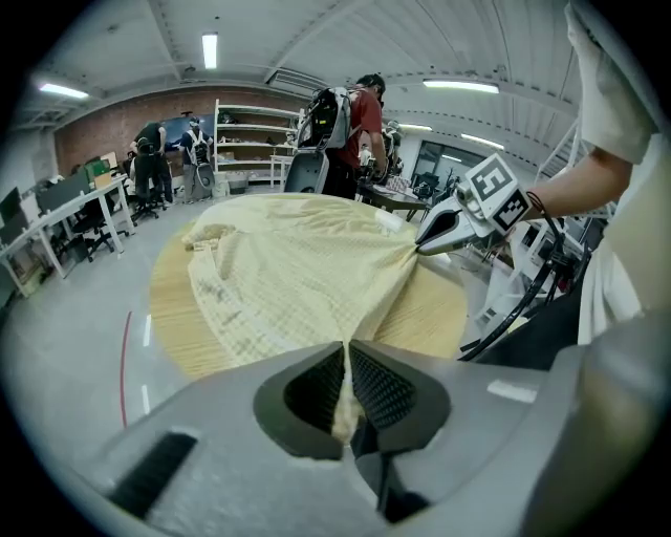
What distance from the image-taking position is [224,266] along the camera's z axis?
0.170 meters

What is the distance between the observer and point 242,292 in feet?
0.503

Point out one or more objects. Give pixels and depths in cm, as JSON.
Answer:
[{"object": "cloth", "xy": [294, 274], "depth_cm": 18.1}]

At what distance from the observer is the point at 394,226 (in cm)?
40.1

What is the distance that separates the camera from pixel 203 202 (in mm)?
2184

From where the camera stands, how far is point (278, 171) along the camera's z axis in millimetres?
3570

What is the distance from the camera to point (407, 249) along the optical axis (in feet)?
0.938

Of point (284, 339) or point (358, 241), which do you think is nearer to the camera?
point (284, 339)

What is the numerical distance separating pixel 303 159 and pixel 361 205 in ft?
2.164

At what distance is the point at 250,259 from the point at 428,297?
24.6cm

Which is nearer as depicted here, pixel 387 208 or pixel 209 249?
pixel 209 249

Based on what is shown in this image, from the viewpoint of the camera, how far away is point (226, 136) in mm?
2577

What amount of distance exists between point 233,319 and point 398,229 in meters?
0.391

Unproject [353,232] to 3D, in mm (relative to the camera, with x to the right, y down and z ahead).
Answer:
(25, -70, 320)

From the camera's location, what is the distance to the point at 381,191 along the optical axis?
136.5 centimetres

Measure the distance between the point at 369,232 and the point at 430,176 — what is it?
601.8 centimetres

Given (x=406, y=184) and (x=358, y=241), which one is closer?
(x=358, y=241)

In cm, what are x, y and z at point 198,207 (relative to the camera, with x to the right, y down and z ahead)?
(-240.4, -99.4, 203.1)
